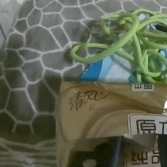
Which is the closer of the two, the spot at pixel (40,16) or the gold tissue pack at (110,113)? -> The gold tissue pack at (110,113).
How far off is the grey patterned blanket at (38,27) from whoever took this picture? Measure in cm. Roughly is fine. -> Approx. 22 cm.
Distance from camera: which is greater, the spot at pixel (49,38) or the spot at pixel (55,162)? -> The spot at pixel (49,38).
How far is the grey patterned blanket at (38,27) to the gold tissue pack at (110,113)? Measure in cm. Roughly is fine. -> Approx. 16 cm.
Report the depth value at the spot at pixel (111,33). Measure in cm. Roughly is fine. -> Approx. 20 cm.
